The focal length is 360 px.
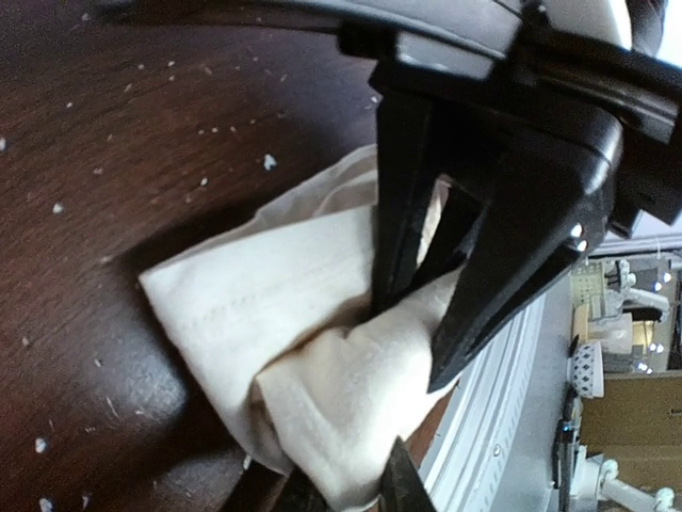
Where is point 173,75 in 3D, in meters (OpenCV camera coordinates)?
(-0.049, -0.052, 0.080)

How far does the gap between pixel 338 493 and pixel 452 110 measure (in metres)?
0.091

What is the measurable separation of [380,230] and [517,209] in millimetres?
41

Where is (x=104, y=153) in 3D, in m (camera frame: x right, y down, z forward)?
(-0.057, -0.026, 0.067)

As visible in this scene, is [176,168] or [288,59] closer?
[176,168]

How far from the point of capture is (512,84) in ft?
0.203

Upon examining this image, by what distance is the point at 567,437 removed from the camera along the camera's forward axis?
541mm

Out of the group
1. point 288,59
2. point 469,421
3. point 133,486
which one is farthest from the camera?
point 469,421

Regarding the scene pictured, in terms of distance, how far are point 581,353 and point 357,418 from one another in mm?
690

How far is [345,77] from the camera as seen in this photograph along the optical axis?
0.457ft

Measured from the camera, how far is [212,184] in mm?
90

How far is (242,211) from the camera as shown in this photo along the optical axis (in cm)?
9.7

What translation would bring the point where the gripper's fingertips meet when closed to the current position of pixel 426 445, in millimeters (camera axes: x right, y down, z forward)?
(37, 38, 71)

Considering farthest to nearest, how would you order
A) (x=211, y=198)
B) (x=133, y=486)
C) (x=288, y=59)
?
(x=288, y=59)
(x=211, y=198)
(x=133, y=486)

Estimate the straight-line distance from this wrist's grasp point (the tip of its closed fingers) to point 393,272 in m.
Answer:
0.052

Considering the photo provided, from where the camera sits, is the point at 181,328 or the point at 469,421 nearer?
the point at 181,328

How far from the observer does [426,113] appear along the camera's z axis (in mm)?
79

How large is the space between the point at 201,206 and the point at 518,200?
0.075 meters

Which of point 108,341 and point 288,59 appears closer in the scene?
point 108,341

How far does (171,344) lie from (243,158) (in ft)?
0.181

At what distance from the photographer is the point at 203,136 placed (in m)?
0.088

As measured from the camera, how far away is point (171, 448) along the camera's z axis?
0.239 feet

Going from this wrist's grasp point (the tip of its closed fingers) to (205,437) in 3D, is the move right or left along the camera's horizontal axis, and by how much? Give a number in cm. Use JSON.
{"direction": "left", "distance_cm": 3.9}

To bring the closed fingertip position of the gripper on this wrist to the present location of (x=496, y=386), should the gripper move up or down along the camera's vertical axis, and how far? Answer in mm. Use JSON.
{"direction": "down", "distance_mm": 38}

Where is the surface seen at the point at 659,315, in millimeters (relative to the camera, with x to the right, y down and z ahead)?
(1095, 173, 943)

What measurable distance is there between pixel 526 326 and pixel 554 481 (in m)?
0.431

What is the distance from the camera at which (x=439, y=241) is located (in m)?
0.120
